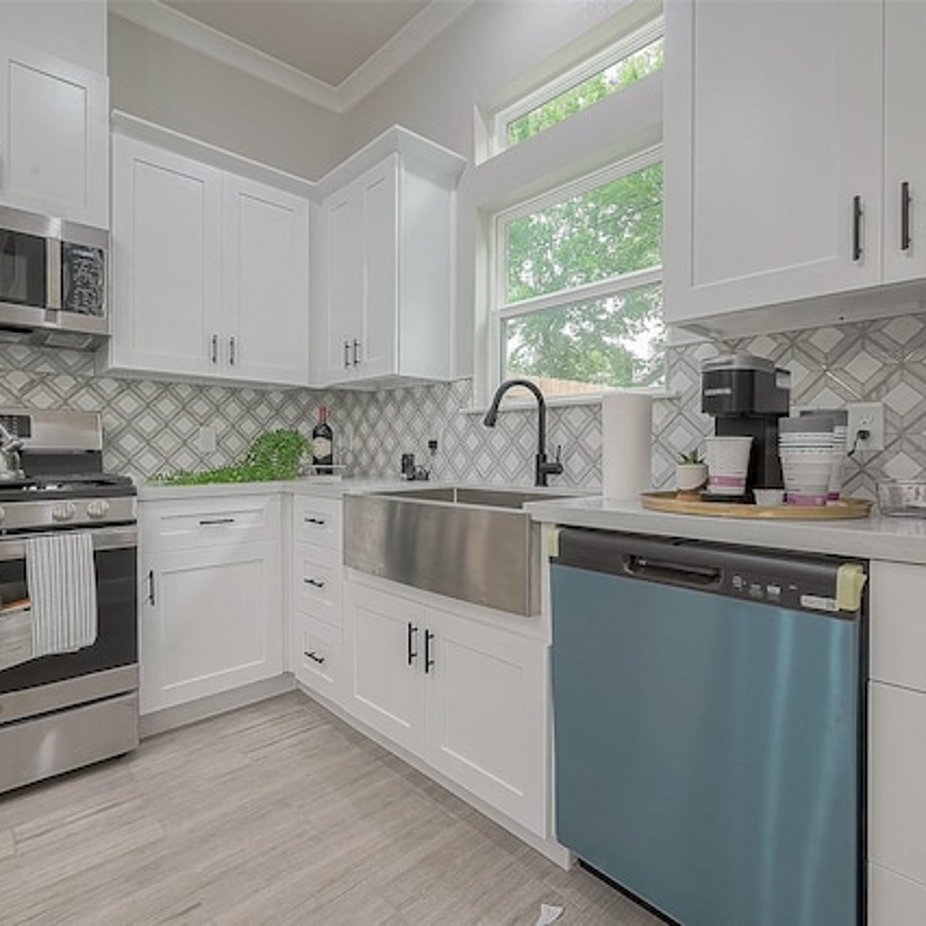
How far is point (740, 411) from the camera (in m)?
1.427
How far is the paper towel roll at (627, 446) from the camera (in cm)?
175.3
